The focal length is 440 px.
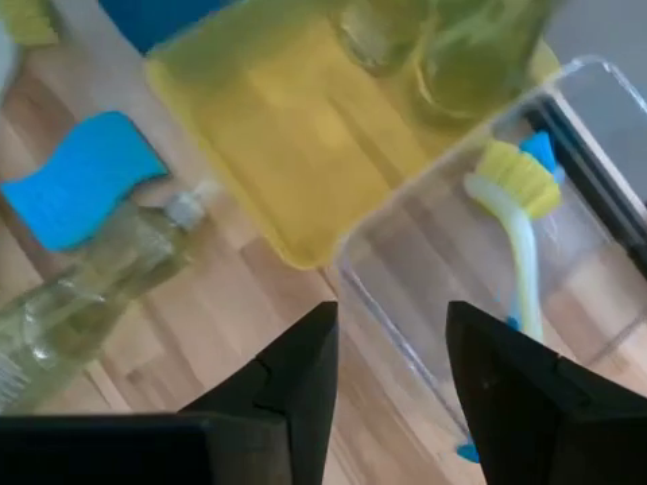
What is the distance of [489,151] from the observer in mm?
310

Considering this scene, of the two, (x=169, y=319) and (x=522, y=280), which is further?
(x=169, y=319)

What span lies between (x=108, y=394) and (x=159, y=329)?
0.058 meters

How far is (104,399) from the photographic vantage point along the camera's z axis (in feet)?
1.093

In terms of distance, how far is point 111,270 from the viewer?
29.7 centimetres

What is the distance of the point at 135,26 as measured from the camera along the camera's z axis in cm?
36.5

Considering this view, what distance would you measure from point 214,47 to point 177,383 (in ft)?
0.825

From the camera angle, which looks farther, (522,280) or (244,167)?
(244,167)

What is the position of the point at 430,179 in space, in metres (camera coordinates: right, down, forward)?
(0.087, -0.051, 0.348)

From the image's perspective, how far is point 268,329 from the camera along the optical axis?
0.346 metres

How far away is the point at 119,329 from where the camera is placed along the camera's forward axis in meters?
0.342

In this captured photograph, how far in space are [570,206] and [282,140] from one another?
0.257 metres

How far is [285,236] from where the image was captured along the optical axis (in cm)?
35.6

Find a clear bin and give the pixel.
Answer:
(619, 177)

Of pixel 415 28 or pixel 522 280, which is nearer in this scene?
pixel 522 280

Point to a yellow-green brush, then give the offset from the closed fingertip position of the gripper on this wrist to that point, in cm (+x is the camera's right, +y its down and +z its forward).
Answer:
(520, 229), offset (11.1, -2.7, 17.0)

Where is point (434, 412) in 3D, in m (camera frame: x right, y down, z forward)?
(0.087, 0.132, 0.332)

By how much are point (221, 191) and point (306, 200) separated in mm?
68

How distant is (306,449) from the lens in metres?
0.070
